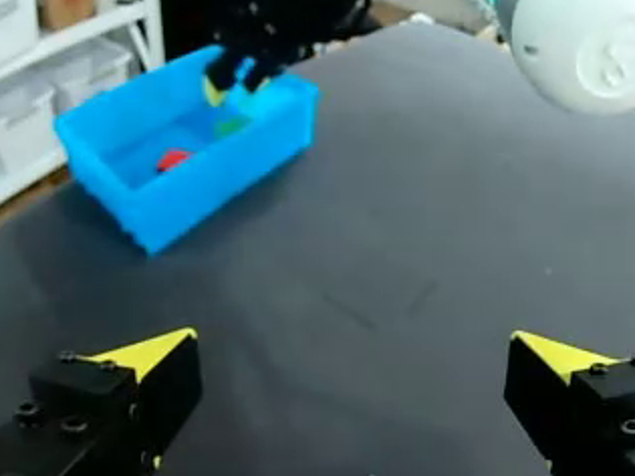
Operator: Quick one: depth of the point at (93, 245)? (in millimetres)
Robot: 347 mm
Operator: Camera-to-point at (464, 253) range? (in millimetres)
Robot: 369 mm
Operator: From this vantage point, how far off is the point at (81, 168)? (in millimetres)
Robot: 352 mm
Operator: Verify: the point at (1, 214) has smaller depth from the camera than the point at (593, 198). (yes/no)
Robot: No
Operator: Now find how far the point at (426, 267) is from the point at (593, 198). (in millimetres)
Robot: 259 mm
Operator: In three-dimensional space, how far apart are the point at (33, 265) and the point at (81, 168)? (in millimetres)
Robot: 102 mm
